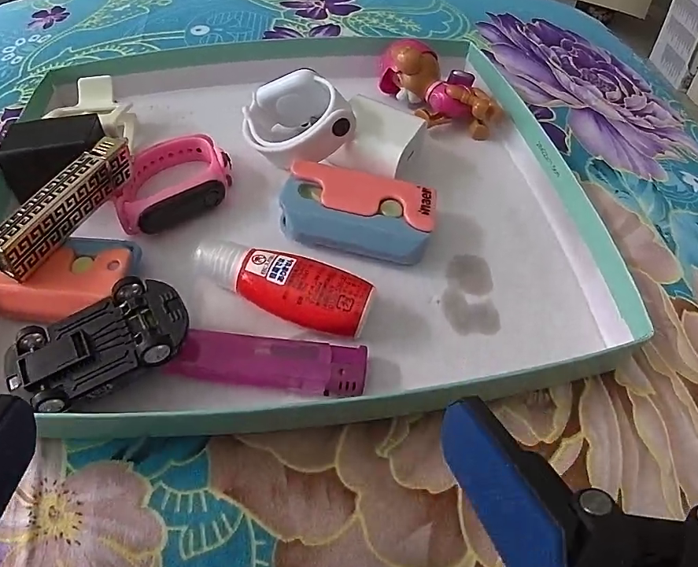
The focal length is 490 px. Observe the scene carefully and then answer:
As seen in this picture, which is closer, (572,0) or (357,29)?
(357,29)

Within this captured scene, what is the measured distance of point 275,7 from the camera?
35.1 cm

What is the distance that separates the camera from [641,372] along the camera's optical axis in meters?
0.202

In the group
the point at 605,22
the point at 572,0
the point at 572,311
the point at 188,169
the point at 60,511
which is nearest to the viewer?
the point at 60,511

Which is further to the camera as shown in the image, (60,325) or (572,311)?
(572,311)

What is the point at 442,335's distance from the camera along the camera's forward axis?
7.97 inches

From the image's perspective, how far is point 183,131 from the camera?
0.257 meters

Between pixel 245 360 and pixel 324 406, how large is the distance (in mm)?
40

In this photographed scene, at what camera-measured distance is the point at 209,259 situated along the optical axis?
7.56 inches

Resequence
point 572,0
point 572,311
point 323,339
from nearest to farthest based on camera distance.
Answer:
point 323,339, point 572,311, point 572,0

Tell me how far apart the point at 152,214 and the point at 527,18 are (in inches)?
15.72

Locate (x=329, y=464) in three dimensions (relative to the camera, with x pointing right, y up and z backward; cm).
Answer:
(-0.5, -6.6, -16.8)

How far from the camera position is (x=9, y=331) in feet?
0.567

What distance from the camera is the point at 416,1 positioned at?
379 millimetres

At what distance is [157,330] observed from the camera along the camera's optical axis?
0.159 m

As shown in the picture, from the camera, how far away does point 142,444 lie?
162mm

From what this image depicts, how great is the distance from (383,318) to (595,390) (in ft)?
0.345

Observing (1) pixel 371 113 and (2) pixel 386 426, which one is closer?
(2) pixel 386 426

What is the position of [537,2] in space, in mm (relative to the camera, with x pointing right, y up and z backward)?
(221, 291, -431)

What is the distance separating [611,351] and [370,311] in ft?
0.343

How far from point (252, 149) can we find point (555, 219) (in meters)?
0.171

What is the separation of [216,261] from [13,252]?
83mm

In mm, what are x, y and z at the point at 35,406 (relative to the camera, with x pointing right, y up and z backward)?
(-104, -44, -135)
